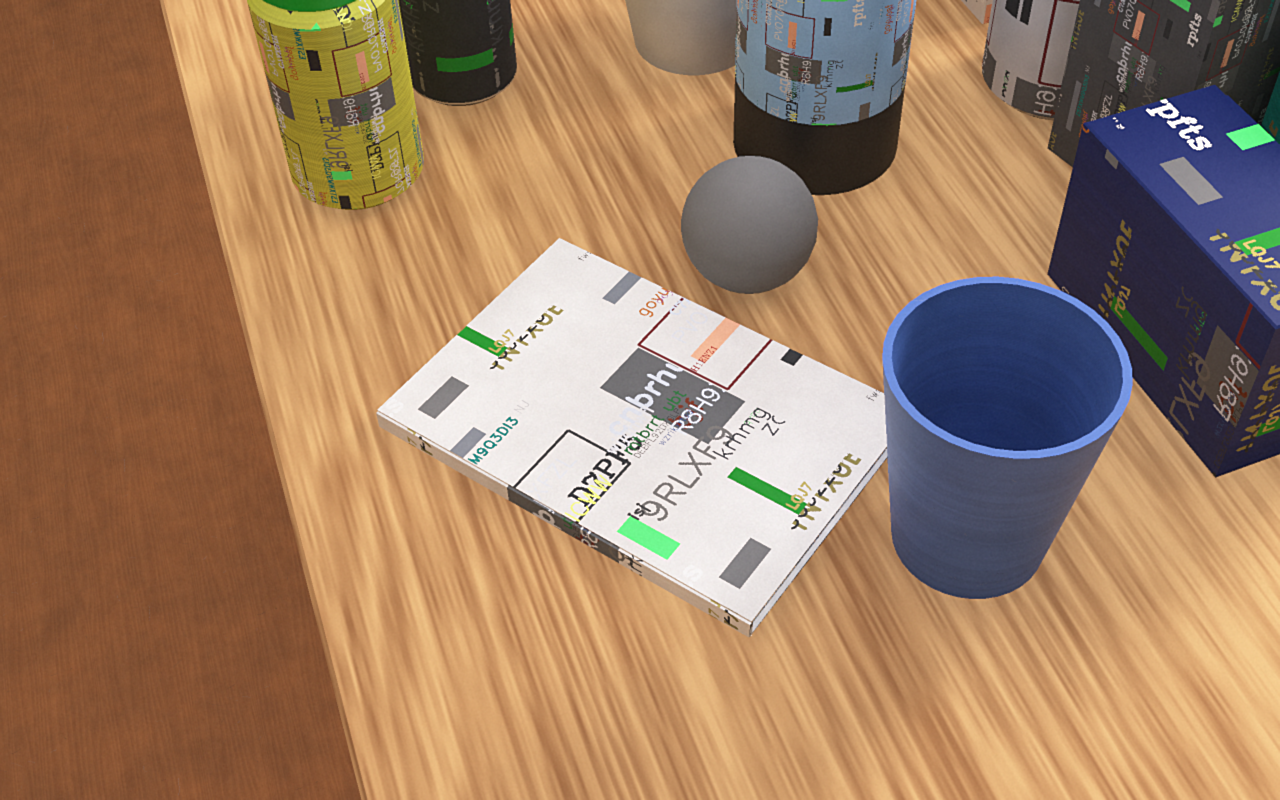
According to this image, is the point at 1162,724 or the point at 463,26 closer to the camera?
the point at 1162,724

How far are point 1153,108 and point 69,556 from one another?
140.1 centimetres

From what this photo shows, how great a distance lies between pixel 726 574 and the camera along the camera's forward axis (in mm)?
559

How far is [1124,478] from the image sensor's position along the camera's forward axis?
1.951ft

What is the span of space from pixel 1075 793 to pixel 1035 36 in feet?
1.14

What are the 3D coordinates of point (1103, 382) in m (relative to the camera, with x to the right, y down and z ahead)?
(0.154, -0.006, 0.520)

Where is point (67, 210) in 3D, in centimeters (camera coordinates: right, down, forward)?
(-76.0, -25.1, 208.1)

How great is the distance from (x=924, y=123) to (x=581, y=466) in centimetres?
26.2

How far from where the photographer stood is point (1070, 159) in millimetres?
710

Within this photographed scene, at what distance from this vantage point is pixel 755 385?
0.62 m

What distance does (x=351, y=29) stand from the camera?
2.067ft

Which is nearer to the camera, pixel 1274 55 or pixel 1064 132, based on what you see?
pixel 1274 55

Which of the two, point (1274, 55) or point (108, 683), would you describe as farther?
point (108, 683)

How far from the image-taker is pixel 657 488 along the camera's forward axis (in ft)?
1.92

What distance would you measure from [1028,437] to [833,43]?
7.34 inches

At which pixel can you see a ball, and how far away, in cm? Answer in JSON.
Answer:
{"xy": [749, 224], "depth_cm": 62.2}

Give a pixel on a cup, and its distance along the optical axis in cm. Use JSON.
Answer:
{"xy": [995, 396], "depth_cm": 56.4}

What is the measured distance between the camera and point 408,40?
0.73 metres

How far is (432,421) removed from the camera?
0.61m
